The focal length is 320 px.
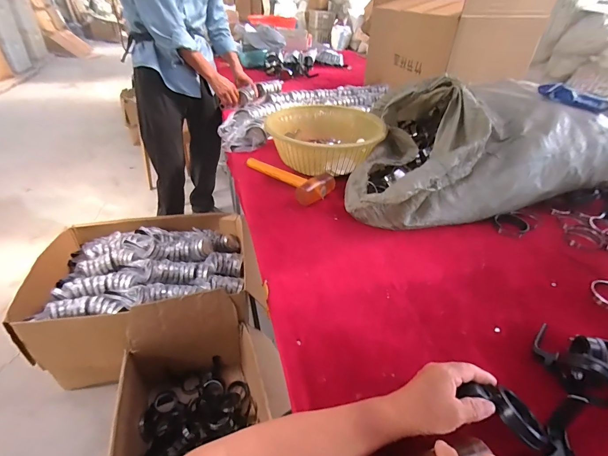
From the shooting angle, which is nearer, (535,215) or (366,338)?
(366,338)

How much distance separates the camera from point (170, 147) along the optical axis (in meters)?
1.522

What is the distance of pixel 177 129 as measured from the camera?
1490 millimetres

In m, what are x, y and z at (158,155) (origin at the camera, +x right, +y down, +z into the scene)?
(-0.694, -0.347, 1.507)

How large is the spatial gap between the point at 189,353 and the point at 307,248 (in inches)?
28.02

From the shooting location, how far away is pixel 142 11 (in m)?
1.226

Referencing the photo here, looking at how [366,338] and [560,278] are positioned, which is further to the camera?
[560,278]

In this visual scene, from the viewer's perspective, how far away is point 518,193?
81.1 centimetres

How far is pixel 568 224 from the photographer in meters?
0.808

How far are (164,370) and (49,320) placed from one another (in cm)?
38.8

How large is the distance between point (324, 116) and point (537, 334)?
0.970m

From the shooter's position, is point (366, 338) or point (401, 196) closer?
point (366, 338)

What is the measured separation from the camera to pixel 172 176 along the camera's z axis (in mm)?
1577

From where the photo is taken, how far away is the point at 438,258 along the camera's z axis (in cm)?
67.9

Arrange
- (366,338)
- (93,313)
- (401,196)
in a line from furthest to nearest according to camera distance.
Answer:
(93,313) > (401,196) > (366,338)

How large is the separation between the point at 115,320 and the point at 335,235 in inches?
36.34

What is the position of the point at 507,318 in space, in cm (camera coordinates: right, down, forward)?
(35.5, 15.9, 55.2)

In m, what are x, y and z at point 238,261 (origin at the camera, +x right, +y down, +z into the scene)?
(-0.242, 0.125, 1.169)

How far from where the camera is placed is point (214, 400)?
108.6 centimetres

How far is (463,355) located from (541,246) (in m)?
0.411

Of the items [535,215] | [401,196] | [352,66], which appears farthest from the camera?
[352,66]

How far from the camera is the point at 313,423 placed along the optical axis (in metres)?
0.355

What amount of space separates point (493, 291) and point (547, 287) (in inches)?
4.57
